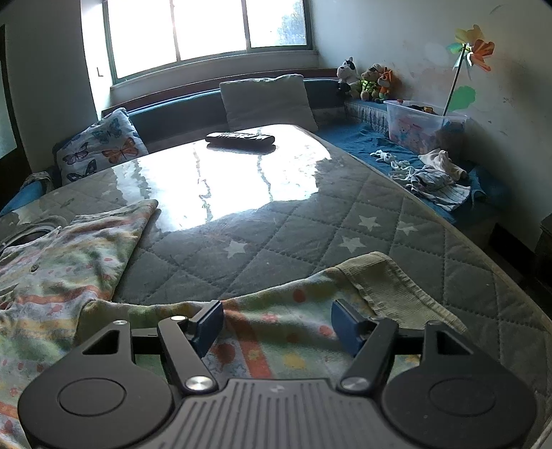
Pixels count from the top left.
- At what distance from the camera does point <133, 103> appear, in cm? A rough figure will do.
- 187 cm.
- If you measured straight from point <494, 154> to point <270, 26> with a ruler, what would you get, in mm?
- 2403 mm.
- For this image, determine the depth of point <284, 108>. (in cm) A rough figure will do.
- 172 cm.
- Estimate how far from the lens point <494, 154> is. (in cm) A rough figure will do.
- 94 cm.
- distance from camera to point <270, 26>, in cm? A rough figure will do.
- 220 cm.
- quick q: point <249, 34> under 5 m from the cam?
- Yes.
